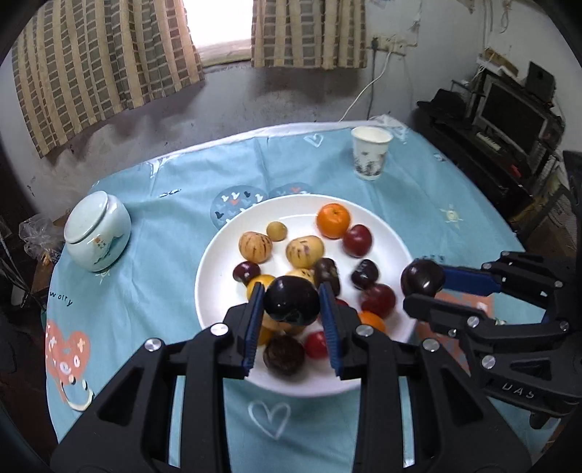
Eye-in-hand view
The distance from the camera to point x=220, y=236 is 273 millimeters.
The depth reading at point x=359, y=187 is 368 millimeters.
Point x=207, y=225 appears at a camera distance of 320 millimeters.
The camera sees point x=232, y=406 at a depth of 171 millimeters.
